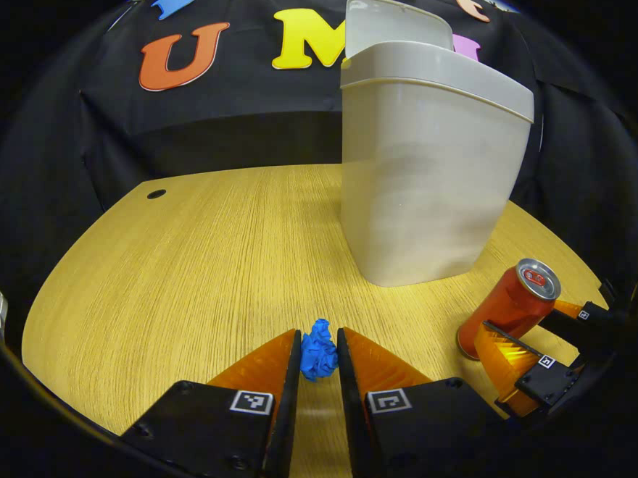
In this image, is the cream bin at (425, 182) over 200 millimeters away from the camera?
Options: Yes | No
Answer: No
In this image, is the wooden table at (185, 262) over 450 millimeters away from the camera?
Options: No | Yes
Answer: No
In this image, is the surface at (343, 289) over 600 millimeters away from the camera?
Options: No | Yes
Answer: No
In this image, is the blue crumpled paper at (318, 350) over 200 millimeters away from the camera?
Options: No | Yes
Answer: No
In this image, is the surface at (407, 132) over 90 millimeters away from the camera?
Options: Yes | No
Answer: Yes
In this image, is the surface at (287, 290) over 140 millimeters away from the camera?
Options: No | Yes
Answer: Yes
